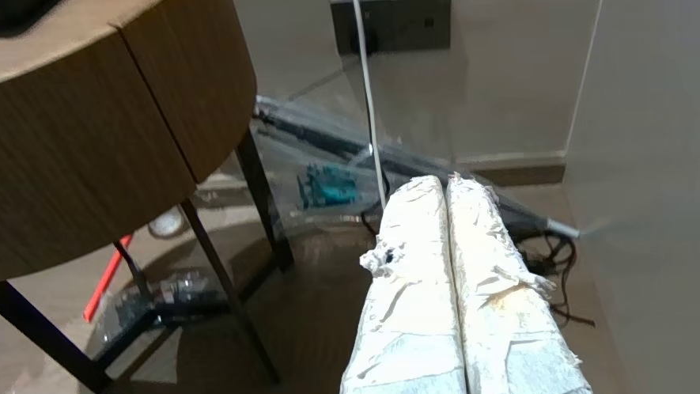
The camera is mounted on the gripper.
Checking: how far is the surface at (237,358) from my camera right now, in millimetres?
roughly 826 mm
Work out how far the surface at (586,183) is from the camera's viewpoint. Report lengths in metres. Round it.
roughly 0.82 m
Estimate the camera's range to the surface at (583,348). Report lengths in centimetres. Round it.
roughly 74 cm
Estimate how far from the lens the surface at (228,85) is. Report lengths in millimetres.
roughly 468 mm
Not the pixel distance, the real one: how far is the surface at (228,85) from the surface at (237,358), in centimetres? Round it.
roughly 51 cm
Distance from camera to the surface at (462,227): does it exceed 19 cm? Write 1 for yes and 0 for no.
0
